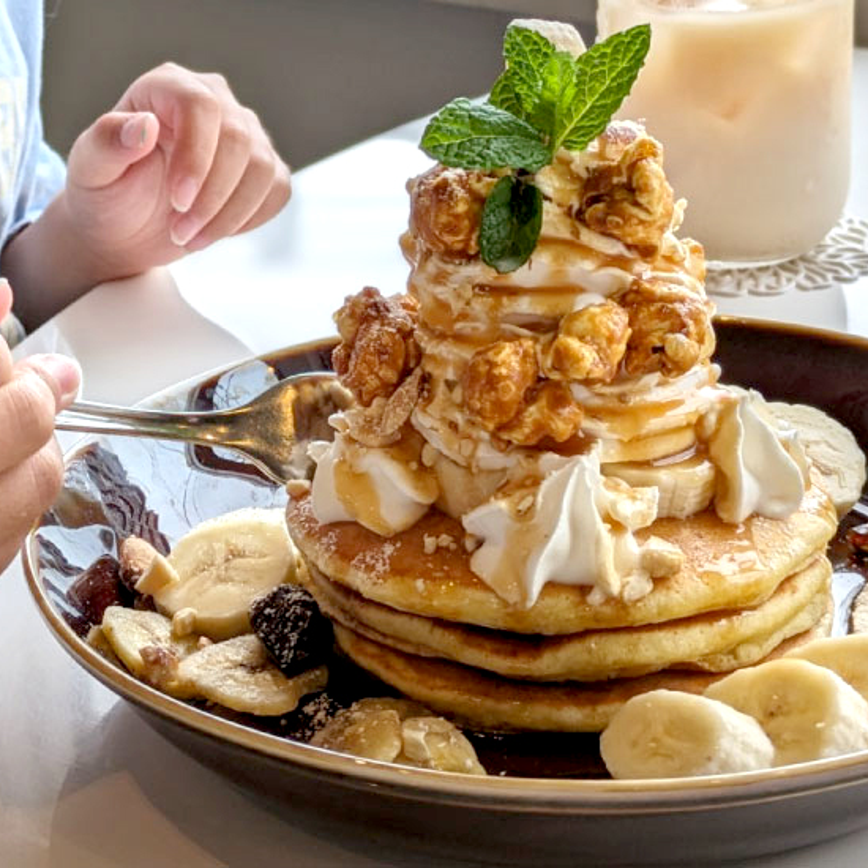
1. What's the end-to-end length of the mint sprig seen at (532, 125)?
58 mm, roughly.
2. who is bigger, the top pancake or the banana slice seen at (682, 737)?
Looks like the top pancake.
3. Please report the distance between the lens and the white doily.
That's 742 mm.
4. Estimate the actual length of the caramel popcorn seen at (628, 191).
I'd put the caramel popcorn seen at (628, 191) at 27 mm.
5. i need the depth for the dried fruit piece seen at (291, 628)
I'd say 490 mm.
